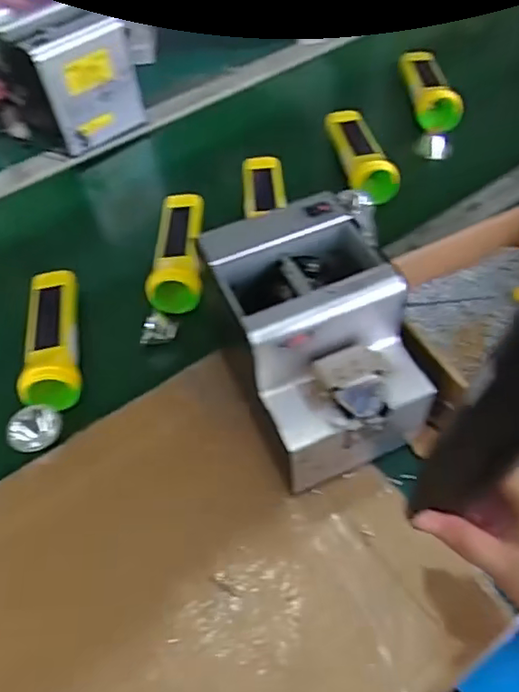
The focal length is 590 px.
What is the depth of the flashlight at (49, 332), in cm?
59.1
